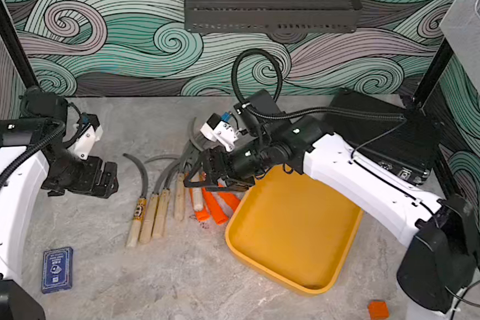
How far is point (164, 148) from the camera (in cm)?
112.0
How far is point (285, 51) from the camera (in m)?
1.16
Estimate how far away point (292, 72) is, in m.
1.22
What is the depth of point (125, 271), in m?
0.89
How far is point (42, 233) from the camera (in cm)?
95.1
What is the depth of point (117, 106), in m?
1.23
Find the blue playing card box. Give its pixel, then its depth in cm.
(58, 262), 88.4 cm
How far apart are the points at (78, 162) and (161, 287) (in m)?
0.36
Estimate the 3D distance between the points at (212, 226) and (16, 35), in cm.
73.9
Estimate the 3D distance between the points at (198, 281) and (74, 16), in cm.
74.1
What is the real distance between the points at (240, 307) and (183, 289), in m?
0.13
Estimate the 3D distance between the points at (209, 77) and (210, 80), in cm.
1.3
